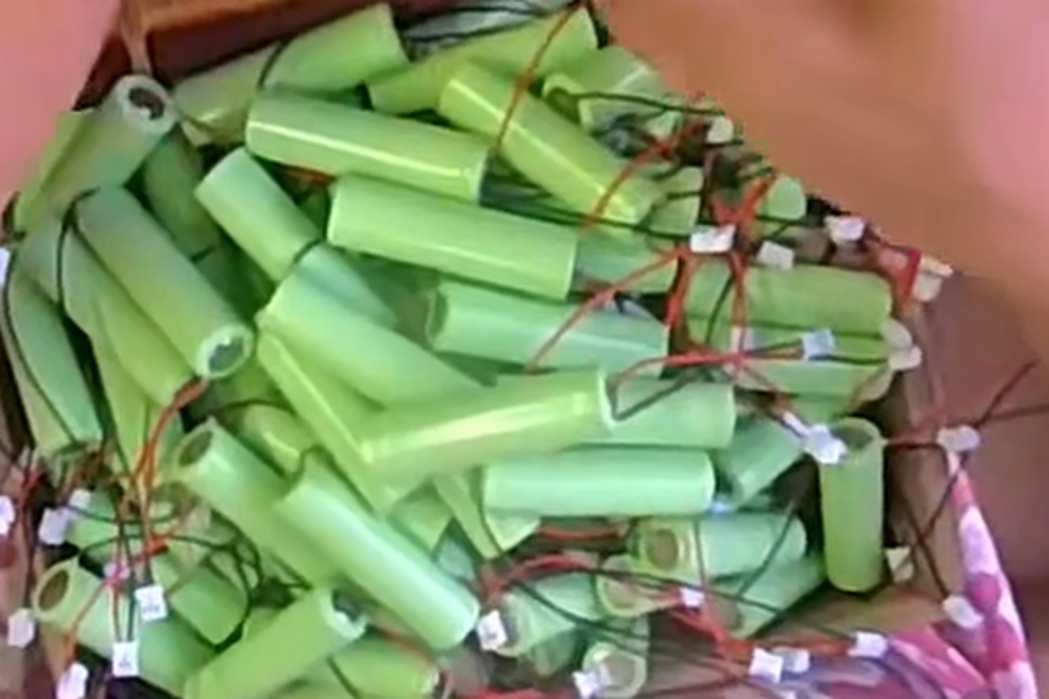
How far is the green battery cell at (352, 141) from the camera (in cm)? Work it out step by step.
Edge pixels: (243, 125), (488, 167)
True span ≈ 5.0 cm
Span in the image = √((488 - 243)² + (167 - 125)²) = 249 px
Focal length ≈ 1490 px
Depth = focal length × true span / span in the image = 1490 × 5.0 / 249 = 29.9 cm
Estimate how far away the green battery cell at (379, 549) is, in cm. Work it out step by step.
Edge pixels: (290, 486), (469, 639)
True span ≈ 4.9 cm
Span in the image = √((469 - 290)² + (639 - 486)²) = 235 px
Depth = focal length × true span / span in the image = 1490 × 4.9 / 235 = 31.1 cm
